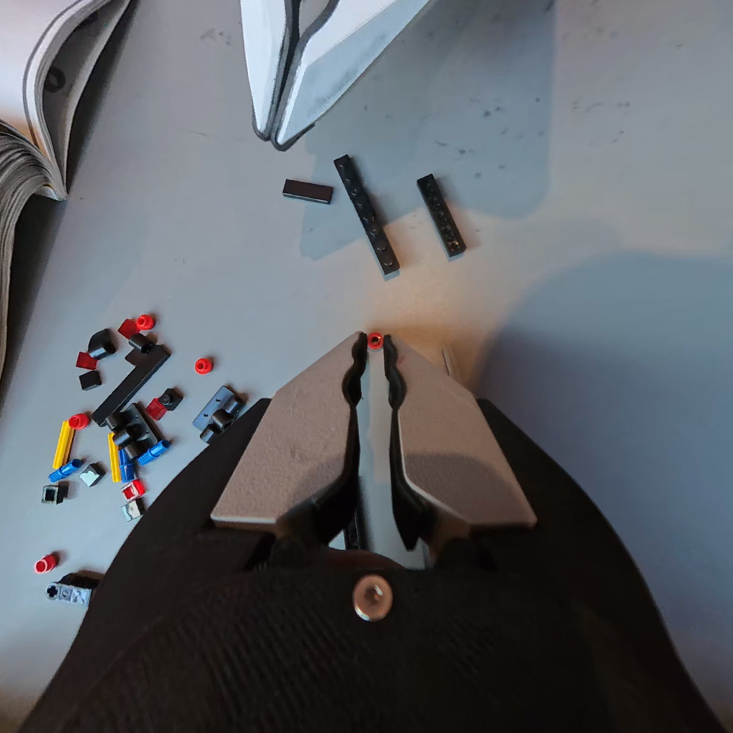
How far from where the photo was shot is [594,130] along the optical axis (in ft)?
0.495

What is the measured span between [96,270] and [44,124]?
69 millimetres

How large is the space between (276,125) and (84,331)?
14.6cm

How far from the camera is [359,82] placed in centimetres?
16.8

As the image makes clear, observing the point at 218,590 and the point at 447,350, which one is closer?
the point at 218,590

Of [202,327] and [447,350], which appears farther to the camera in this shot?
[202,327]

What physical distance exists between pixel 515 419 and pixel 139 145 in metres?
0.237

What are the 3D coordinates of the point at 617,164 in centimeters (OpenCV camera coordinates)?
(11.7, -9.4, 14.8)

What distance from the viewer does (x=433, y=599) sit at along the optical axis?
4.9cm

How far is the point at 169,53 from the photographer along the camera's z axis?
0.599ft

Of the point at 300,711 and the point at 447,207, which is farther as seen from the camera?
the point at 447,207

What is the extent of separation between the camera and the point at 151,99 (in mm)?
181

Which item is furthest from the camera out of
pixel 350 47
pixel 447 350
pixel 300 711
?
pixel 447 350

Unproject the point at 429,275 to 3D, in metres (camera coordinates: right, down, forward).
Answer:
(0.031, -0.043, 0.155)

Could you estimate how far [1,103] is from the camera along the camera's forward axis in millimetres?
162

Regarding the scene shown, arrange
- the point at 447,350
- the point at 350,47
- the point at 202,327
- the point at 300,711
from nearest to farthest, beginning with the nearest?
1. the point at 300,711
2. the point at 350,47
3. the point at 447,350
4. the point at 202,327

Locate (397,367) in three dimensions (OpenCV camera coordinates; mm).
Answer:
(11, 0, 108)

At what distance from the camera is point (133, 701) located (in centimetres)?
4.1

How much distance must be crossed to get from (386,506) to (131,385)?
0.136m

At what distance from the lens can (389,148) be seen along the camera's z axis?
163 millimetres

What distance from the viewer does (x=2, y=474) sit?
17.2cm

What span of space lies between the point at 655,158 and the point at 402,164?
116mm

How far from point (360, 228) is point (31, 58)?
168 mm
